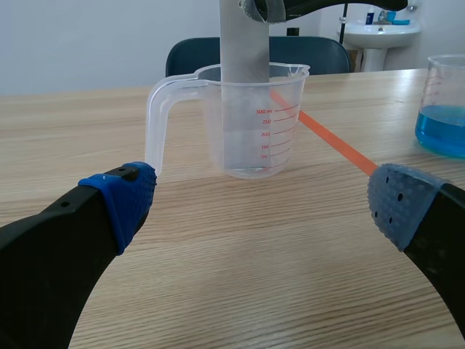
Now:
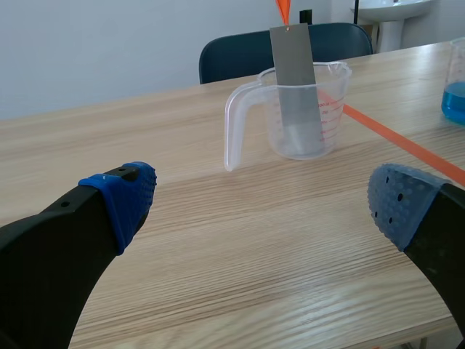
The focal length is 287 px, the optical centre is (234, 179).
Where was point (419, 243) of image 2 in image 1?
on the gripper
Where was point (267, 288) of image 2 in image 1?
out of view
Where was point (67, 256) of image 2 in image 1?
on the gripper
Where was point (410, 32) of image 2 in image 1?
[392, 61]
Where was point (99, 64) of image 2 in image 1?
[71, 56]
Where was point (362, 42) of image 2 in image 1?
[340, 59]
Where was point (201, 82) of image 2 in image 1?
hidden
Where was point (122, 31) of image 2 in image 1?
[98, 25]
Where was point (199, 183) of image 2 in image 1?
hidden
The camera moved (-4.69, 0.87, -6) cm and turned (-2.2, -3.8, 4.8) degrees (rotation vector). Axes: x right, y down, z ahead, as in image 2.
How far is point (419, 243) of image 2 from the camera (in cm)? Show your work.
Same point in image 1: it moves with the camera, so can't triangulate
Depth ≈ 9.0 cm
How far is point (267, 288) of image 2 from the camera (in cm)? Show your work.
Same point in image 1: out of view, so can't triangulate
Depth ≈ 18.4 cm
